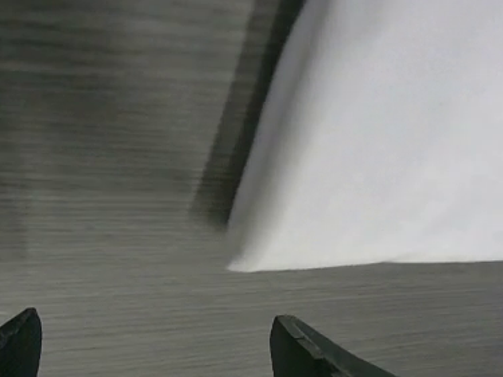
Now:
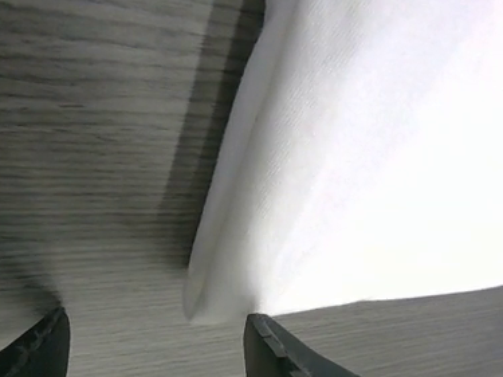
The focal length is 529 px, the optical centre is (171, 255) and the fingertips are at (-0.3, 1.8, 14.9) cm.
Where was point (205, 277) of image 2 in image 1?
[242, 231]
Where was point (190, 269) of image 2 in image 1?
[230, 224]
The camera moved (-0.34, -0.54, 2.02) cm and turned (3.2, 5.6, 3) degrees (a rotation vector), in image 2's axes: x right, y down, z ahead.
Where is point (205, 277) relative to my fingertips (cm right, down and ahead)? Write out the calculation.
Match in image 1: (242, 231)
Lens distortion: small
Without the rotation = (242, 231) rotated by (-3.2, -5.6, -3) degrees = (189, 258)
Shift in y = 258 - 277 = -19 px
Pixels from centre = 258 - 255 = 3 px
Depth = (focal length · move down - pixels from centre · move ahead) / shift = (529 · (-0.54) - 3 · 2.02) / (-19) = (-285.66 - 6.06) / (-19) = -291.72 / (-19) = 15.4 cm
Right of the camera = (x - centre x) · depth / focal length = (205 - 171) · 15.4 / 529 = 1.0 cm
Down from the camera = (y - centre y) · depth / focal length = (277 - 255) · 15.4 / 529 = 0.6 cm
From the fingertips = (right, down, depth) - fingertips = (1.0, 0.6, 15.4) - (-0.3, 1.8, 14.9) = (1.3, -1.2, 0.5) cm
Would the fingertips close on that exact spot? maybe
